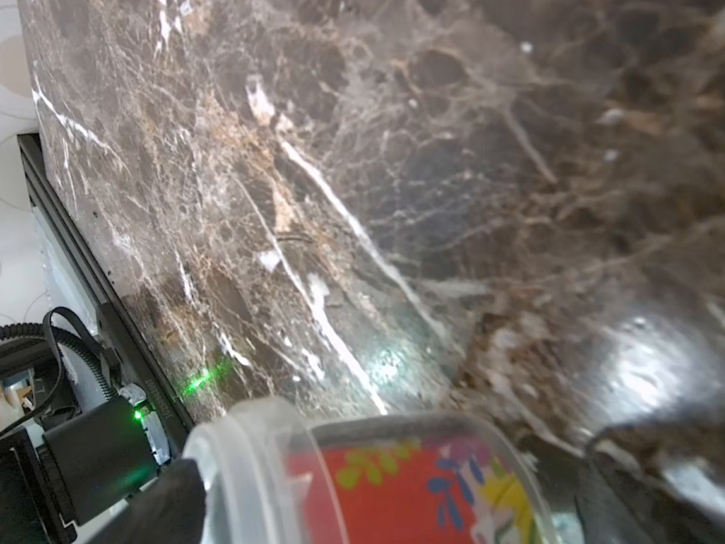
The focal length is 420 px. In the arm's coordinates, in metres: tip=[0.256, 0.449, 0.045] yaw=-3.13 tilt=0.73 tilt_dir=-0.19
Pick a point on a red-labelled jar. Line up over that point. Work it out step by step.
Red-labelled jar: at (397, 530)
Going straight down, the gripper lands at: (393, 477)
Gap right in the image ≈ 0.010 m
Gap up in the image ≈ 0.003 m
Image right, in the arm's axes = (cos(yaw), sin(yaw)) = (cos(-3.13), sin(-3.13)) = (-1.000, -0.012)
Image up, in the arm's axes = (-sin(yaw), cos(yaw)) = (0.012, -1.000)
Move = gap right * image right + gap up * image up = 0.010 * (-1.000, -0.012) + 0.003 * (0.012, -1.000) = (-0.010, -0.003) m
Goal = tip + move = (0.256, 0.449) + (-0.010, -0.003) = (0.246, 0.446) m
Length of the move = sqrt((-0.010)^2 + (-0.003)^2) = 0.010 m
Lined up to begin with (within 0.02 m)? 0.010 < 0.02, so yes
